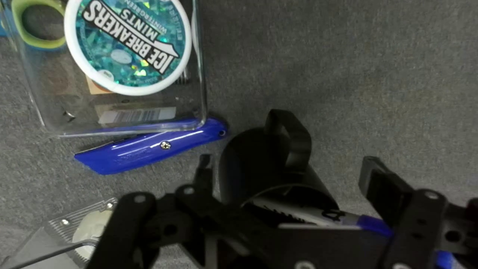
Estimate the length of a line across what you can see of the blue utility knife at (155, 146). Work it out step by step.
True size ≈ 13.7 cm
Endpoints: (86, 165), (227, 128)
Size in the image = √((227 − 86)² + (165 − 128)²) = 146 px
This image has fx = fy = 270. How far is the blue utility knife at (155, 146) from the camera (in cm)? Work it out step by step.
Distance from the camera = focal length × true size ÷ size in the image = 270 × 13.7 ÷ 146 = 25.3 cm
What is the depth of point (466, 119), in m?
0.304
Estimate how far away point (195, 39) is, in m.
0.191
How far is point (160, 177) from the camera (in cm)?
28.6
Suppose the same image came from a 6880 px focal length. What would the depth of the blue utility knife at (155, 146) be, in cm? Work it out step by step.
Distance from the camera = focal length × true size ÷ size in the image = 6880 × 13.7 ÷ 146 = 645.6 cm
